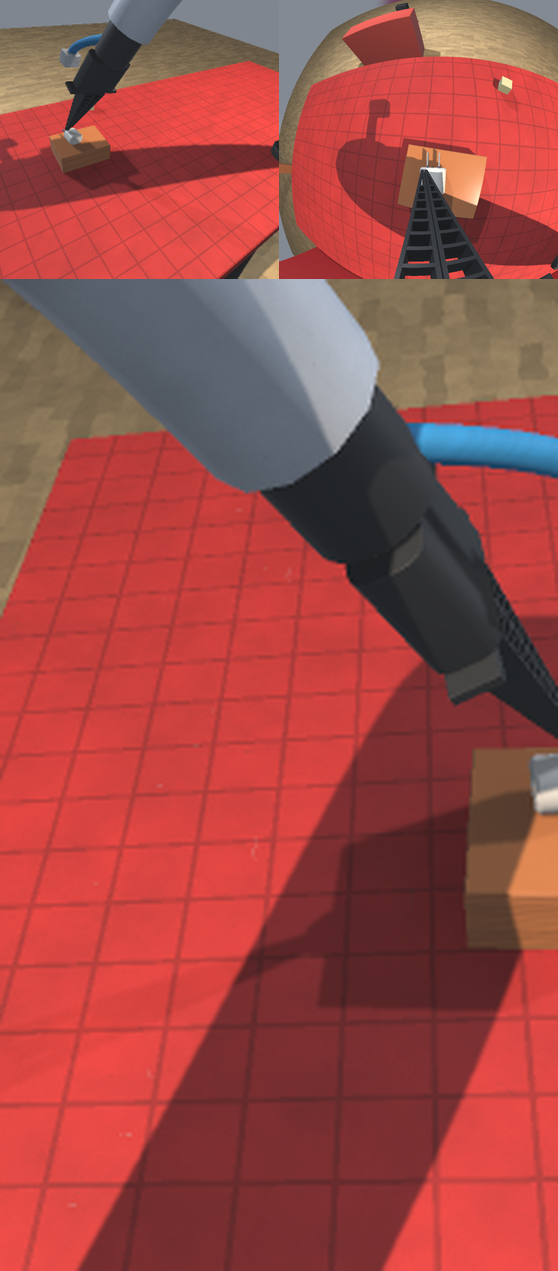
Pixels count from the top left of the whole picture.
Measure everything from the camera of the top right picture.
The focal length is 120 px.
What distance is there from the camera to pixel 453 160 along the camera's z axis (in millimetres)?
139

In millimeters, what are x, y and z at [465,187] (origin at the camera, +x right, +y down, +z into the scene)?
(55, 57, 130)

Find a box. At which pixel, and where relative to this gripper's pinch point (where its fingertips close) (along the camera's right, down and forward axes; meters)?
(457, 179), offset (0.040, 0.015, 0.014)

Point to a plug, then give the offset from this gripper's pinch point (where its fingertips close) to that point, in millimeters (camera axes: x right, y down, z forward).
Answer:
(436, 174), offset (13, 3, -1)

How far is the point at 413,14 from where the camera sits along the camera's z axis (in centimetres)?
72.3

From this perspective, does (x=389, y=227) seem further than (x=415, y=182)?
Yes

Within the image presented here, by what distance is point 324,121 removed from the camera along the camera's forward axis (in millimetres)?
252

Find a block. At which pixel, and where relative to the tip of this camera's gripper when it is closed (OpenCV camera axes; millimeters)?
[505, 85], offset (140, -123, 37)

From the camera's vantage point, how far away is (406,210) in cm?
17.3

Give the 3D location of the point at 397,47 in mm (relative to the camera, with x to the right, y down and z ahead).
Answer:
(-218, -976, 1032)

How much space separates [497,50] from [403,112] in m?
1.755

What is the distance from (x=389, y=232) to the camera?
170mm

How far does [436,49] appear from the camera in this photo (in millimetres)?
1226

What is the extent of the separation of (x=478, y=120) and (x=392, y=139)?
14.2 cm

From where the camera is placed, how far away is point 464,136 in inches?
6.98

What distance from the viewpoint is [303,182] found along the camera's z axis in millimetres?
239

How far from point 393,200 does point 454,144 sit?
0.132 meters

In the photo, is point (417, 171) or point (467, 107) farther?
point (467, 107)

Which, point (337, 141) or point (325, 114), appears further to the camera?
point (325, 114)

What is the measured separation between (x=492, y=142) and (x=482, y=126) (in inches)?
1.21
